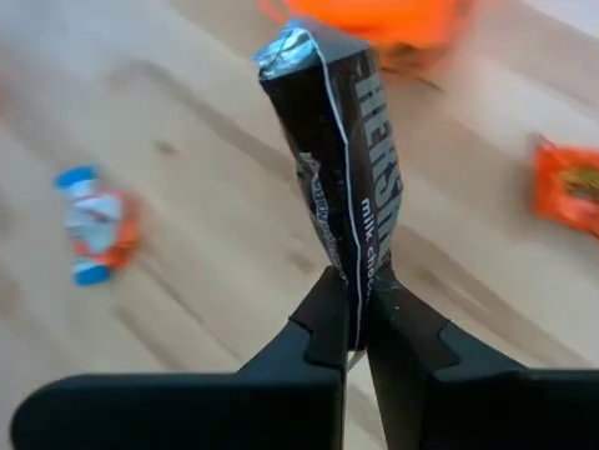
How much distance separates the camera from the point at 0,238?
0.37 m

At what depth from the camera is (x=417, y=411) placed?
6.1 cm

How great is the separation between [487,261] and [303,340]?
208 millimetres

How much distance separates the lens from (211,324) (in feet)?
0.98

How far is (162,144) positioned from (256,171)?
0.281ft

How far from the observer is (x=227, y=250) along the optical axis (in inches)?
11.80

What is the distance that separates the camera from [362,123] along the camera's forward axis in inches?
3.01

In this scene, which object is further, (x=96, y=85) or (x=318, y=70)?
(x=96, y=85)

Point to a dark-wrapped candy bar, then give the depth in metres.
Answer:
[336, 163], 0.076 metres

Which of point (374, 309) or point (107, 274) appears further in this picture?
point (107, 274)

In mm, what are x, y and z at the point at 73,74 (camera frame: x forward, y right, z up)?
(365, -198, 132)

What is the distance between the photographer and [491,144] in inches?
9.73

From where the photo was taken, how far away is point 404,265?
0.26 m

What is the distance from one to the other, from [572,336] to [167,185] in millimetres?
294

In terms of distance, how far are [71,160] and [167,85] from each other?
0.352 ft

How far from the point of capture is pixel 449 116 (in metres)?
0.26

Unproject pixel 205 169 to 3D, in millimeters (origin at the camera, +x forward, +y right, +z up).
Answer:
(312, -71, 42)

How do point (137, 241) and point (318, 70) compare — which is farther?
point (137, 241)
